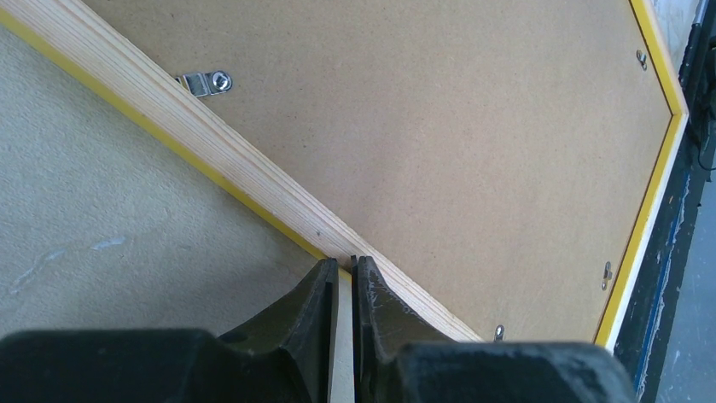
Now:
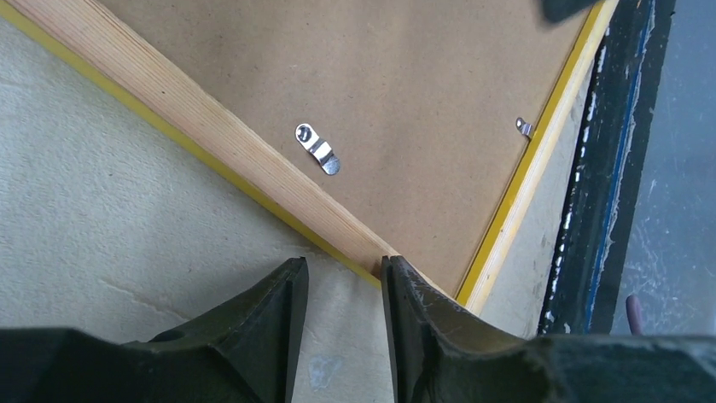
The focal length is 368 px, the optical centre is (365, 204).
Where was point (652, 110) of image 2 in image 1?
[679, 289]
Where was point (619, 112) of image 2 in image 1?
[649, 292]
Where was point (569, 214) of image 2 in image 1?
hidden
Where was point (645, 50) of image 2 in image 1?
[675, 240]
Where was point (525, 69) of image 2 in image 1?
[581, 276]
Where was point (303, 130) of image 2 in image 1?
hidden
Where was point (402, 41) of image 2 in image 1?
[501, 274]
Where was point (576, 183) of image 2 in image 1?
hidden
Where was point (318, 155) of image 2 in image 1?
hidden
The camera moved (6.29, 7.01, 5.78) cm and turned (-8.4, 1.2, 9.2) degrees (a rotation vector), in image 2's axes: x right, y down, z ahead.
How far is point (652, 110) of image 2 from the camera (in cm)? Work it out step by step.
In image 1: (679, 289)
Lens distortion: small
Corrected for the turn = (679, 289) rotated by (8.4, -1.2, -9.2) degrees = (667, 184)
Parallax in y = 184 − 110 = 74 px
Pixels from centre = 184 − 204 = -20 px
Depth = (focal length × move down − pixels from centre × move ahead) / parallax = (368 × 7.01 − (-20) × 5.78) / 74 = (2579.68 − (-115.6)) / 74 = 2695.28 / 74 = 36.4 cm
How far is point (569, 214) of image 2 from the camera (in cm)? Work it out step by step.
In image 1: hidden, so can't triangulate
Estimated depth ≈ 28.6 cm
